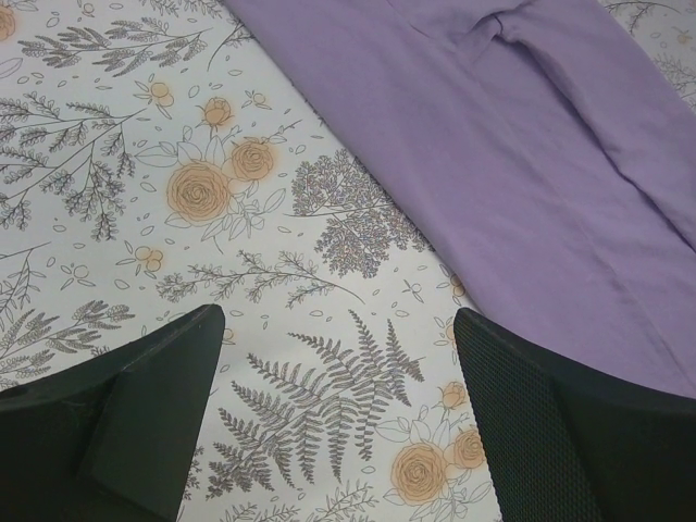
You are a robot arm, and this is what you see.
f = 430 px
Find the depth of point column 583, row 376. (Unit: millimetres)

86 mm

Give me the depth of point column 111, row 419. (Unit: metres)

0.080 m

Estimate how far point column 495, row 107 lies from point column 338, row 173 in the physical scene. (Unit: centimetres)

13.4 cm

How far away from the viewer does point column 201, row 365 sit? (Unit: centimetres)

13.0 cm

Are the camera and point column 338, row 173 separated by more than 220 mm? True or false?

true

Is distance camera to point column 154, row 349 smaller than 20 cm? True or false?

true

